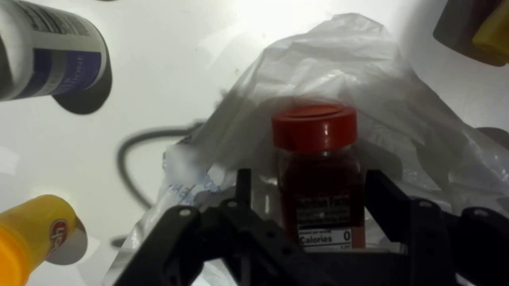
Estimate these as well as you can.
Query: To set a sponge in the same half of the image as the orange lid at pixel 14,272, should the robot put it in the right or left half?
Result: Left.
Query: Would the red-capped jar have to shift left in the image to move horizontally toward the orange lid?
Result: Yes.
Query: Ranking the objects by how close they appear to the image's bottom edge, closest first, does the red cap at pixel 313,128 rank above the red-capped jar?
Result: No.
